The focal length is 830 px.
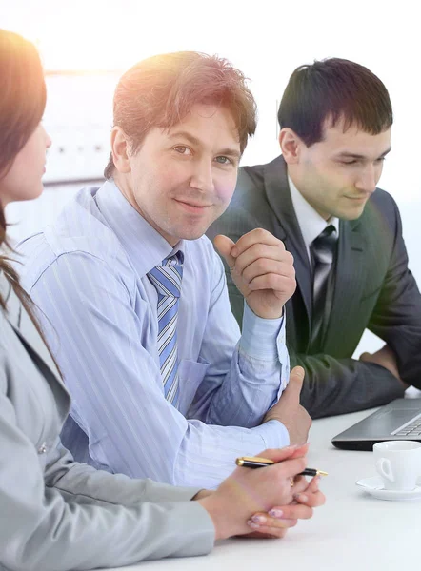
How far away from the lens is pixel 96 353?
129 centimetres

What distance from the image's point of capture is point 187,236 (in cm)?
157

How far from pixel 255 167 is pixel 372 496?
1396mm

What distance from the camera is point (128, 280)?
141 centimetres

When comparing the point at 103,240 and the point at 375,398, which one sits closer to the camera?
the point at 103,240

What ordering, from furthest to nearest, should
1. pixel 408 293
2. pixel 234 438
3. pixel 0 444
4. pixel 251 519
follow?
pixel 408 293 → pixel 234 438 → pixel 251 519 → pixel 0 444

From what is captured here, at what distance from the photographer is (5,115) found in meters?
0.98

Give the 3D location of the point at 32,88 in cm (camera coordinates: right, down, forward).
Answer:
(-21, -23, 99)

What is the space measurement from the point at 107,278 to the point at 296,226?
1.09 metres

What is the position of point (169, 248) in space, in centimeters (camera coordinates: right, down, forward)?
(-8, -7, 157)

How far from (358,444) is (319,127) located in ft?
3.74

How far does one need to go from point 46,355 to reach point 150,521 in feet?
0.79

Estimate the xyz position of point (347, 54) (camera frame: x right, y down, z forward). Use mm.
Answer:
(503, -851, 3074)

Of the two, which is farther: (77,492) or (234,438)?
(234,438)

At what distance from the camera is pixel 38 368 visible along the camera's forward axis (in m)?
1.01

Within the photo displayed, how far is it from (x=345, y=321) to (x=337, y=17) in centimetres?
125

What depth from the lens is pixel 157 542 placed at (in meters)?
1.01

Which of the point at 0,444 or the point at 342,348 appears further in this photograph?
the point at 342,348

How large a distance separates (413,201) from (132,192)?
180 centimetres

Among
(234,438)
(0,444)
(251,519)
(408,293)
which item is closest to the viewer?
(0,444)

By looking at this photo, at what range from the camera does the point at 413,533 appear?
3.57ft

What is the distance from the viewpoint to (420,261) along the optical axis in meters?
3.11

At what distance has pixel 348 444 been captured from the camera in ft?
5.31
